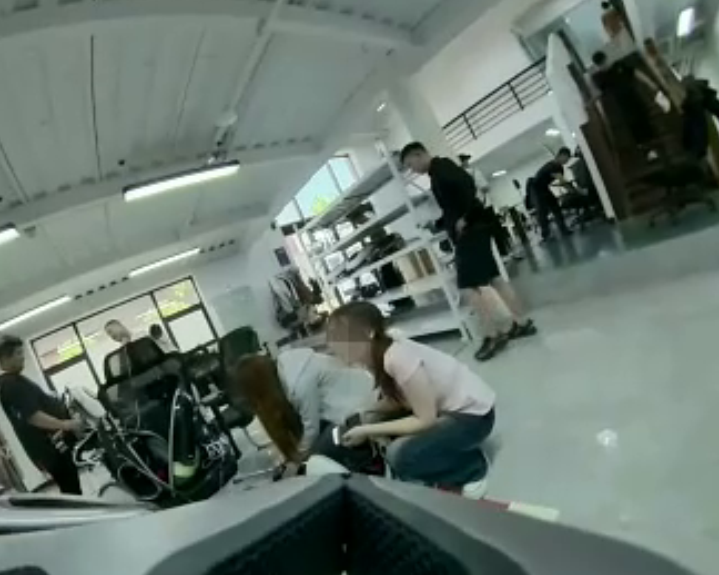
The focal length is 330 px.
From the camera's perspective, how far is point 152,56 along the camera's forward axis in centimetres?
178.0

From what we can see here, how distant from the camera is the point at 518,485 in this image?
1055 millimetres

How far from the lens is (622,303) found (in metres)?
2.062

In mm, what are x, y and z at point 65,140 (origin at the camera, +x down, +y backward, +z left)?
(-1173, -1958, 2221)

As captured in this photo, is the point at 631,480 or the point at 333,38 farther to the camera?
the point at 333,38

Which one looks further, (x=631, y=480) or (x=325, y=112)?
(x=325, y=112)

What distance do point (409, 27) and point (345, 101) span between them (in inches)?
44.63

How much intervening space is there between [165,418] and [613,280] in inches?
125.73

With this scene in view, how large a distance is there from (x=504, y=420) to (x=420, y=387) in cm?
71.0

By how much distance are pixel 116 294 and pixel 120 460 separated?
157.65 inches

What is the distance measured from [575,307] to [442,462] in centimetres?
202.0

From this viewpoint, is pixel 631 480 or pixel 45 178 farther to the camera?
pixel 45 178

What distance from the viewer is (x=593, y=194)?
400.0cm

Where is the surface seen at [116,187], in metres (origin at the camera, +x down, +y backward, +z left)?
(-1.003, -2.742, 2.316)

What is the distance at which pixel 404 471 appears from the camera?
1.055 meters

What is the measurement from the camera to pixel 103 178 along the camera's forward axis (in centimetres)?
266.7

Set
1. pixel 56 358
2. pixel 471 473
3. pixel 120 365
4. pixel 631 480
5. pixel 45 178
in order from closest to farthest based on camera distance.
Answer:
pixel 631 480 < pixel 471 473 < pixel 120 365 < pixel 45 178 < pixel 56 358

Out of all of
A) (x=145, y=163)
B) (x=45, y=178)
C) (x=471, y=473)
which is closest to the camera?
(x=471, y=473)

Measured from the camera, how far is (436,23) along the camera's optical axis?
2.584 m

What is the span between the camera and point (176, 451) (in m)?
1.173

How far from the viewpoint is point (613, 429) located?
1060 millimetres

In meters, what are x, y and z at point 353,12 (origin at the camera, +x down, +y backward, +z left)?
(-2.182, -2.273, 0.025)

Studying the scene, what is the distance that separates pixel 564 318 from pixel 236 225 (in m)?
4.368
